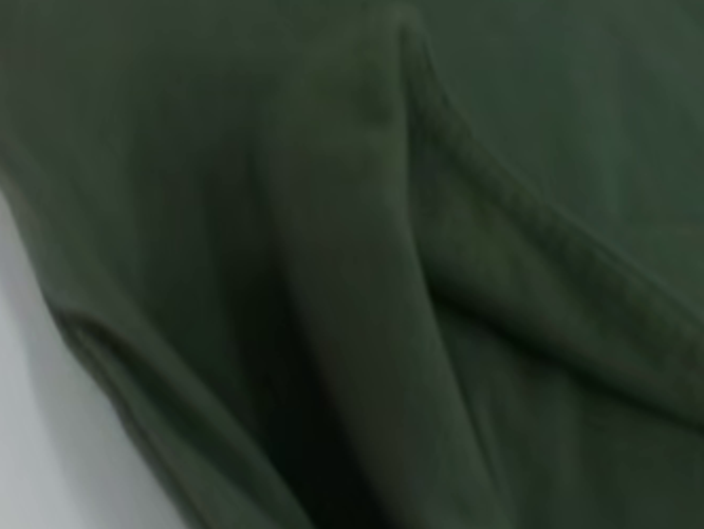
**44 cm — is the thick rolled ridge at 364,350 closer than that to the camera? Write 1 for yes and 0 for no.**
1

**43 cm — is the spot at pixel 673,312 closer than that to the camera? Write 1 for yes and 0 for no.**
1

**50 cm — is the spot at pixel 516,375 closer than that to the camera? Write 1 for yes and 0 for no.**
1

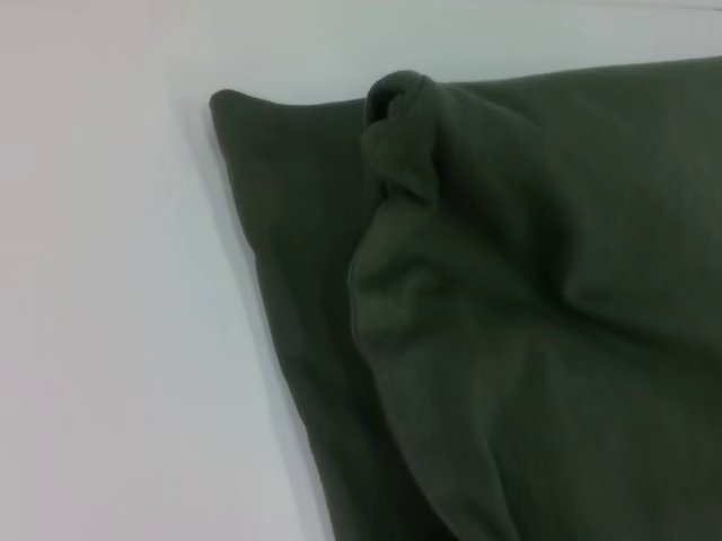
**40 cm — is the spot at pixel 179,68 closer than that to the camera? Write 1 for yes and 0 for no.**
1

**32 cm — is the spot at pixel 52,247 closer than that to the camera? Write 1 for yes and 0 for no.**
1

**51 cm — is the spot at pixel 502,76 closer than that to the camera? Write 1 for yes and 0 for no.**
1

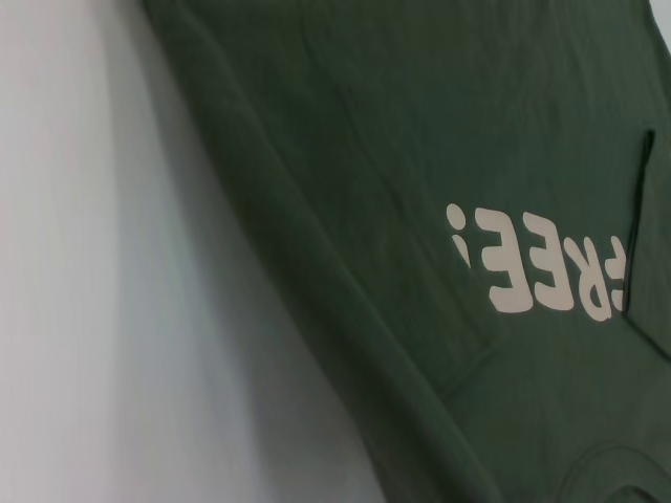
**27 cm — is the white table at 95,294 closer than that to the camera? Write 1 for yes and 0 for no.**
1

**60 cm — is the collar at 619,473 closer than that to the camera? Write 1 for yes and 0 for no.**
1

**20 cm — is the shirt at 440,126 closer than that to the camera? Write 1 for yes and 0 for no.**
0

